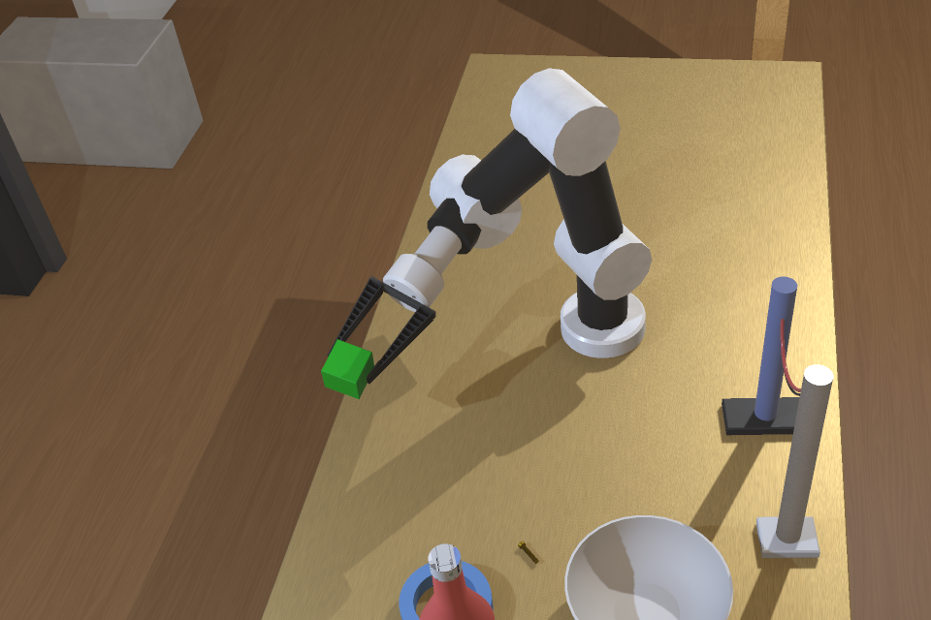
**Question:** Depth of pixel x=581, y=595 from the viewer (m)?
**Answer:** 1.27 metres

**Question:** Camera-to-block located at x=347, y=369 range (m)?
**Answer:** 1.39 metres

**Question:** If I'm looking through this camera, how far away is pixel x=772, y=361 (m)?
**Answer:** 1.37 metres

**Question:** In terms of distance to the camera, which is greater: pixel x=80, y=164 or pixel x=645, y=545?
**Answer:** pixel x=80, y=164

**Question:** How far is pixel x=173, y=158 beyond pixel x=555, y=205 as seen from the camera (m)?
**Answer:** 1.26 metres

